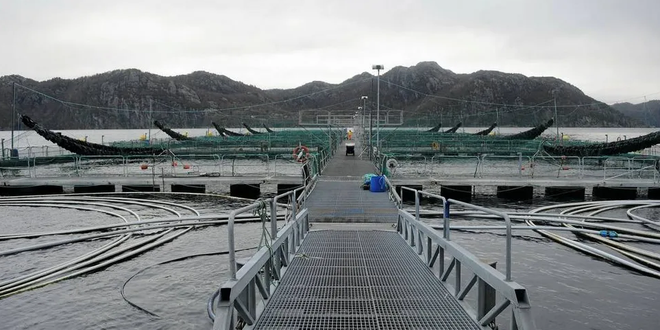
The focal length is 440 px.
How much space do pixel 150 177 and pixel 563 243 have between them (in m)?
24.0

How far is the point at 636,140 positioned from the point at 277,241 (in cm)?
4627

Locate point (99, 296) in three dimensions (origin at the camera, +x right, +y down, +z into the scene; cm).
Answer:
(-565, 323, 1087)

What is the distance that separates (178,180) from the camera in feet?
88.1

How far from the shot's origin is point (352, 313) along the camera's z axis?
21.2 ft

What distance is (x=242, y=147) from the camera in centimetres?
5597

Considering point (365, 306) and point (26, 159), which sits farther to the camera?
point (26, 159)

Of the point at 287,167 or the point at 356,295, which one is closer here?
the point at 356,295

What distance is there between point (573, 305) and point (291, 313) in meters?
8.02

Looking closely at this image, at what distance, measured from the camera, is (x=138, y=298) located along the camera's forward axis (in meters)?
10.9

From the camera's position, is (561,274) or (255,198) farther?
(255,198)

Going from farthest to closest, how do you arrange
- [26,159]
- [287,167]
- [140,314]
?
[287,167] → [26,159] → [140,314]

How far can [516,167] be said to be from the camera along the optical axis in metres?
41.9

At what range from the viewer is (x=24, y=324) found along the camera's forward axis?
373 inches

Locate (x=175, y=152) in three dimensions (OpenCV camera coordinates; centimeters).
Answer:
(-1747, -139, 4994)

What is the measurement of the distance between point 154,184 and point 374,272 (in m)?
21.1

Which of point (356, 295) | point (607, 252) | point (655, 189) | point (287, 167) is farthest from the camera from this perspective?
point (287, 167)

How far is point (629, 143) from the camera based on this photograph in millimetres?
42131

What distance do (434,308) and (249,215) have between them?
14653 mm

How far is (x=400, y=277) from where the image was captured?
26.5ft

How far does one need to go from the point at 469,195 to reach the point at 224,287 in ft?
78.8

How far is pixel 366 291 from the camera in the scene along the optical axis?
24.4ft

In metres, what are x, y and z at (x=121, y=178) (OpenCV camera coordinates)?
(-12.80, 0.80, 27.21)
